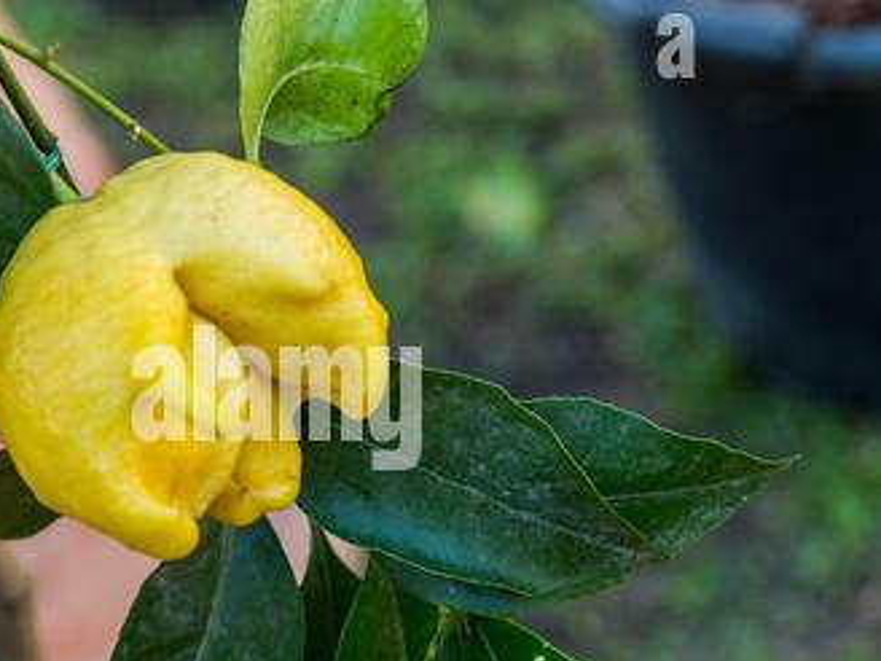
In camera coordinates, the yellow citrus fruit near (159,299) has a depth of 58.8cm.
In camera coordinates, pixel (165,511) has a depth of 59.6cm.
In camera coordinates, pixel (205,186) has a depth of 60.4cm.
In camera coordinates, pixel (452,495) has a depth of 65.5cm.
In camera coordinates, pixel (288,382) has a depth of 62.1cm.
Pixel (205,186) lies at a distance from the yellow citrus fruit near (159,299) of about 3.0cm.
